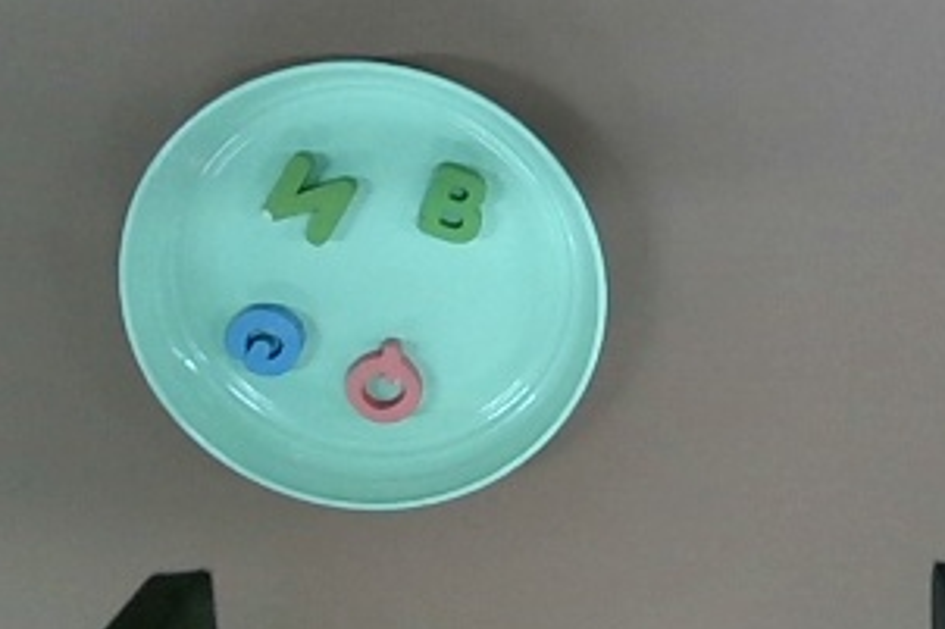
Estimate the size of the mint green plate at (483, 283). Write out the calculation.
Physical size ≈ 19.7 cm
Opposite edges: (120, 284), (605, 284)
Apparent size = 605 - 120 = 485 px
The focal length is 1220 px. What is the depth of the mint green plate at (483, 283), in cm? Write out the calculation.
Distance from the camera = focal length * physical size / apparent size = 1220 * 19.7 / 485 = 49.6 cm
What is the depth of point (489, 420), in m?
0.528
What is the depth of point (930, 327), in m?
0.531
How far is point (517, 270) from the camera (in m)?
0.516
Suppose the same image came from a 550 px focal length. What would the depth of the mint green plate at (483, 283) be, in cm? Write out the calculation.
Distance from the camera = focal length * physical size / apparent size = 550 * 19.7 / 485 = 22.3 cm
